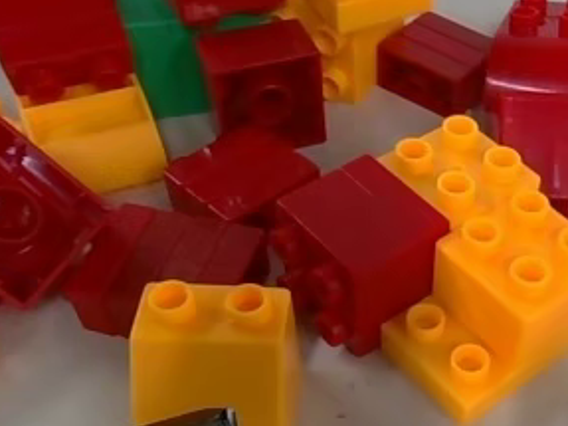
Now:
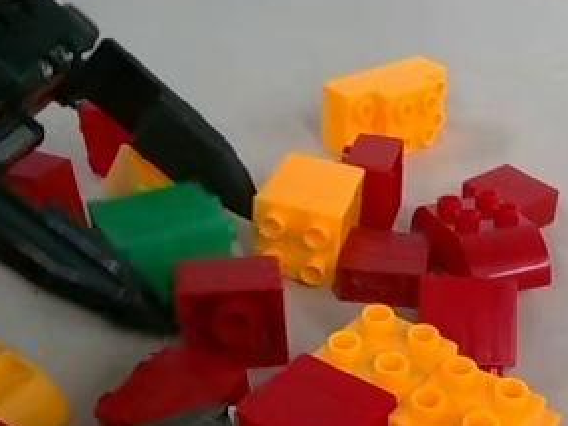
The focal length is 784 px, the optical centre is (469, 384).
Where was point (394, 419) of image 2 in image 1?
[442, 246]
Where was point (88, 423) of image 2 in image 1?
[155, 188]
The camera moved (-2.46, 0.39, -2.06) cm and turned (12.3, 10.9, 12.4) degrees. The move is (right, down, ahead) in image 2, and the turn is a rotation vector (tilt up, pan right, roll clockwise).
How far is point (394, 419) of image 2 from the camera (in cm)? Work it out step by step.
In image 1: (442, 246)
Lens distortion: small
Corrected for the turn = (442, 246) rotated by (-12.3, -10.9, -12.4) degrees = (280, 439)
Shift in x = 280 − 394 = -114 px
Pixels from centre = 280 − 469 = -189 px
Depth = (focal length × move right − pixels from centre × move ahead) ÷ shift = (784 × (-2.46) − (-189) × (-2.06)) ÷ (-114) = (-1928.64 − 389.34) ÷ (-114) = -2317.98 ÷ (-114) = 20.3 cm
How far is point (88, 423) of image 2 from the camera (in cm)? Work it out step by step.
In image 1: (155, 188)
Lens distortion: small
Corrected for the turn = (155, 188) rotated by (-12.3, -10.9, -12.4) degrees = (-45, 442)
Shift in x = -45 − 88 = -133 px
Pixels from centre = -45 − 469 = -514 px
Depth = (focal length × move right − pixels from centre × move ahead) ÷ shift = (784 × (-2.46) − (-514) × (-2.06)) ÷ (-133) = (-1928.64 − 1058.84) ÷ (-133) = -2987.48 ÷ (-133) = 22.5 cm
